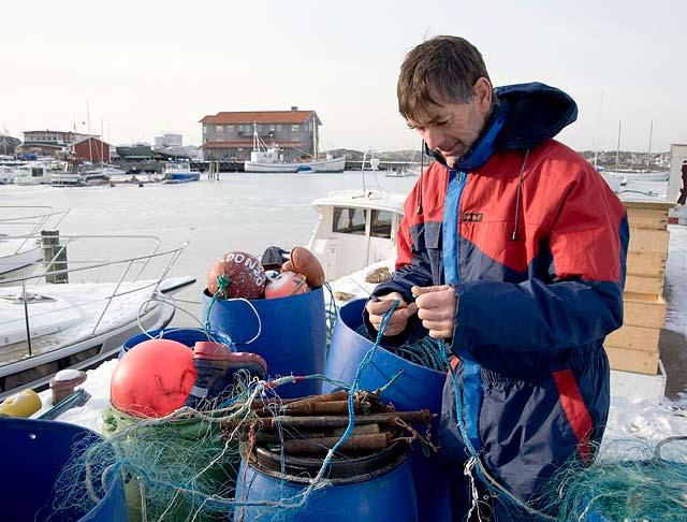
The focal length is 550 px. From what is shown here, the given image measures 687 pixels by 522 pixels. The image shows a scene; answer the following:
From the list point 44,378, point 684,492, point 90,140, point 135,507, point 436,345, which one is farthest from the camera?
point 90,140

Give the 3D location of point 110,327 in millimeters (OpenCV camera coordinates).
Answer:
(-3048, 862, 7172)

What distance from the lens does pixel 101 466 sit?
61.2 inches

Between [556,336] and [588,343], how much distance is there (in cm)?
23

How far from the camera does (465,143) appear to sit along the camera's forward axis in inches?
63.7

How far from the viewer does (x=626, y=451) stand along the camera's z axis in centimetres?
176

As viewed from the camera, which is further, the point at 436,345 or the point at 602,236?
the point at 436,345

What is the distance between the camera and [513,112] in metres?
1.61

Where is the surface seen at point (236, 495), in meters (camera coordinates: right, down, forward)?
(-0.33, 0.74, 1.72)

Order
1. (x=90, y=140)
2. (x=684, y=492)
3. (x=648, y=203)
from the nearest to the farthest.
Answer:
(x=684, y=492), (x=648, y=203), (x=90, y=140)

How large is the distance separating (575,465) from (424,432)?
552 millimetres

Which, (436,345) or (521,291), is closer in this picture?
(521,291)

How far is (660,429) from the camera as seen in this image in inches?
159

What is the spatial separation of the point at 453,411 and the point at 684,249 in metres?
13.4

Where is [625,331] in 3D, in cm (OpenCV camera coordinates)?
(234, 58, 456)

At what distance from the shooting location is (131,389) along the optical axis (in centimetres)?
196

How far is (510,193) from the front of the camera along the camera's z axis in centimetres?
158

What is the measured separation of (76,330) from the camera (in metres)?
7.03

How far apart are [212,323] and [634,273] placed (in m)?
3.73

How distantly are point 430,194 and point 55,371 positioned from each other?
5942 mm

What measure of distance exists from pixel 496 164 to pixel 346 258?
9.27 metres

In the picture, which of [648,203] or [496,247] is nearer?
[496,247]

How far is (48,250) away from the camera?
32.9 ft
